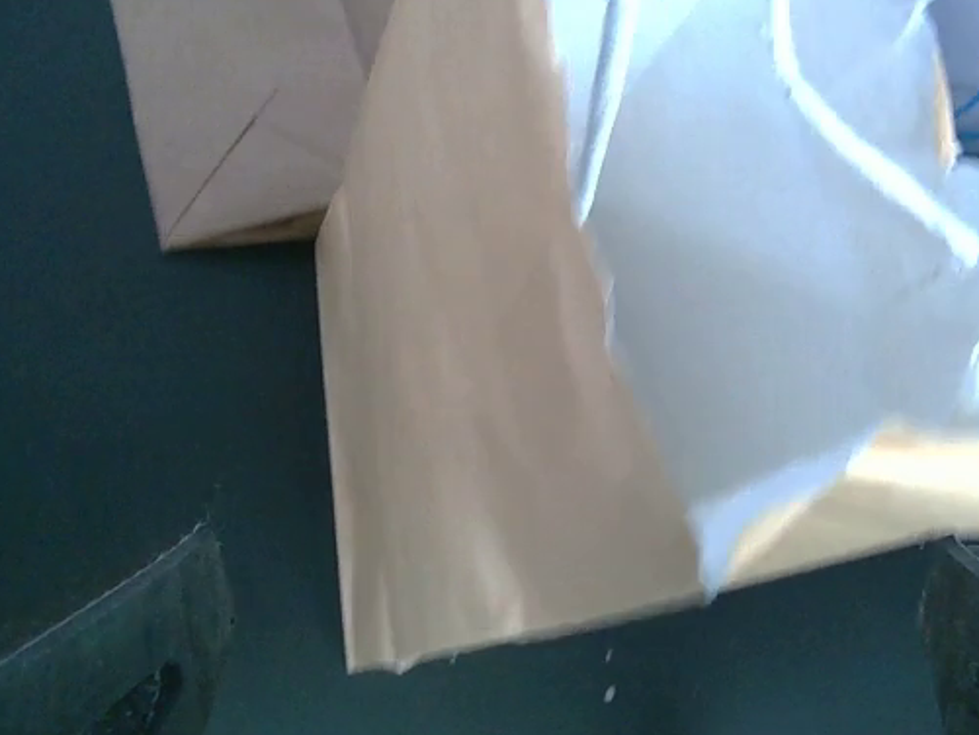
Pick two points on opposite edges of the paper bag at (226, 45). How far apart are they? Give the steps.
True size ≈ 11.5 cm
Edges: (125, 66), (345, 21)
Size in pixels = √((345 − 125)² + (66 − 21)²) = 225 px
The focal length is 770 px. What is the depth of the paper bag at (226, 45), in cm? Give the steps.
Depth = focal length × true size ÷ size in pixels = 770 × 11.5 ÷ 225 = 39.4 cm
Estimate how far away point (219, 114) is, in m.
0.391
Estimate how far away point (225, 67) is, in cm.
40.1
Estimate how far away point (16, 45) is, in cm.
37.7
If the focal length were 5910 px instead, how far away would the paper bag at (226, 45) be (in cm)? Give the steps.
Depth = focal length × true size ÷ size in pixels = 5910 × 11.5 ÷ 225 = 302.1 cm
